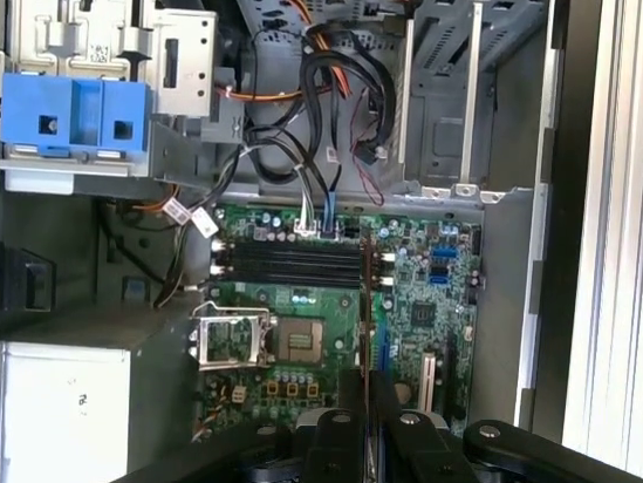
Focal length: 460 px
Which has the lower depth value, the spot at pixel 308,243 or the spot at pixel 54,224?
A) the spot at pixel 308,243
B) the spot at pixel 54,224
Answer: B) the spot at pixel 54,224
More than 100 cm between the camera and the spot at pixel 604,151?
A) No
B) Yes
Answer: A) No
From the camera, how far is the spot at pixel 635,408?
A) 43.6 cm
B) 75.2 cm
C) 129.9 cm
Answer: A) 43.6 cm
how far away is the spot at pixel 312,299 from the camera in this shot
A) 13.1 cm
B) 42.2 cm
C) 7.3 cm
D) 23.5 cm
Answer: B) 42.2 cm
Say the depth of the spot at pixel 595,344.
A) 43.2 cm
B) 85.7 cm
Answer: A) 43.2 cm
From the spot at pixel 377,305, how far is the spot at pixel 635,408?
A) 27.4 cm
B) 39.1 cm
Answer: A) 27.4 cm
how far away is the spot at pixel 377,305 from the camera in this shot
A) 68.2 cm
B) 41.9 cm
Answer: B) 41.9 cm
